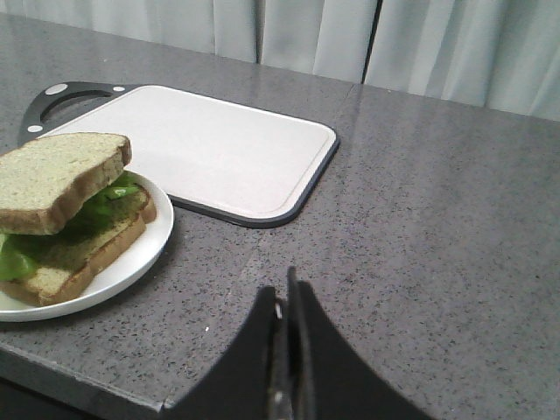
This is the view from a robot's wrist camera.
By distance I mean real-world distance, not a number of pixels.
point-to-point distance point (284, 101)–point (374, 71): 188 millimetres
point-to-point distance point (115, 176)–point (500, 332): 317 millimetres
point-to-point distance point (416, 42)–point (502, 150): 234 millimetres
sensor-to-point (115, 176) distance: 345 millimetres
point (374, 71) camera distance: 739 millimetres
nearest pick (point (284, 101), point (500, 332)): point (500, 332)
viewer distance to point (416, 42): 699 millimetres
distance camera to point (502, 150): 581 millimetres
